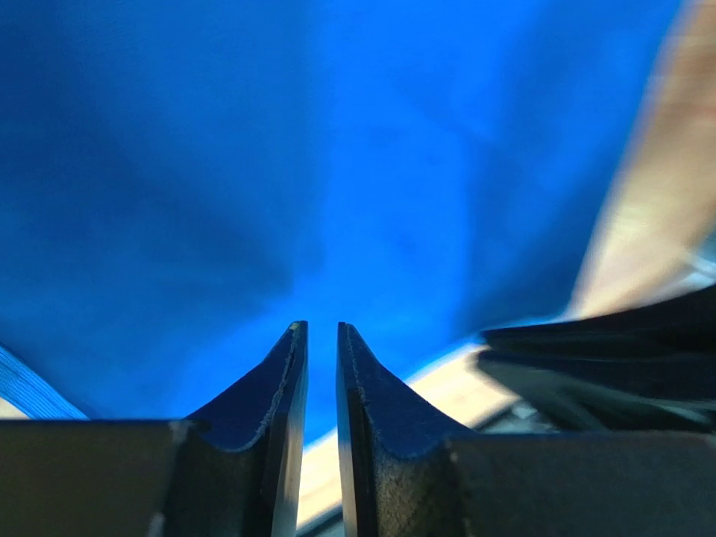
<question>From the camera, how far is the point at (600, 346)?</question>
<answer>It's 21.6 centimetres away.</answer>
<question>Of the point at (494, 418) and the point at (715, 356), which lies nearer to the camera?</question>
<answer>The point at (715, 356), it seems.</answer>
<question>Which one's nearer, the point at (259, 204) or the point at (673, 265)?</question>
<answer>That would be the point at (259, 204).</answer>
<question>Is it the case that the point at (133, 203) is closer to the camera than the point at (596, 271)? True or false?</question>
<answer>True.</answer>
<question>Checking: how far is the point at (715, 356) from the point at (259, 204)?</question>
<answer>Somewhere around 17.0 centimetres.</answer>
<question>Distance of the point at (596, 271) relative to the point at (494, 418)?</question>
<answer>Best guess: 16.8 centimetres.</answer>
